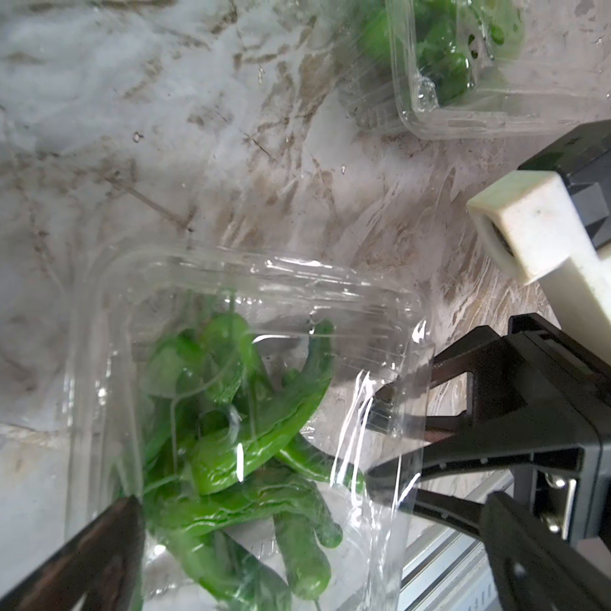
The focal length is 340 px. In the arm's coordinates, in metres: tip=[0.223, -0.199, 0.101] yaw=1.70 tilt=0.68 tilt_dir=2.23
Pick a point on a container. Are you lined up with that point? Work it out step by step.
Container: pixel (156, 308)
Spot straight below the gripper: (260, 452)
Offset right in the image ≈ -0.021 m
Offset up in the image ≈ 0.045 m
Image right, in the arm's axes = (cos(yaw), sin(yaw)) = (cos(1.70), sin(1.70)) = (-0.129, 0.992)
Image up, in the arm's axes = (-sin(yaw), cos(yaw)) = (-0.992, -0.129)
Move = offset right × image right + offset up × image up = -0.021 × (-0.129, 0.992) + 0.045 × (-0.992, -0.129) = (-0.042, -0.027) m
Goal = tip + move = (0.223, -0.199) + (-0.042, -0.027) = (0.181, -0.226) m
Distance to move = √((-0.042)² + (-0.027)²) = 0.050 m
Lined up (within 0.02 m)? 0.050 ≥ 0.02, so no
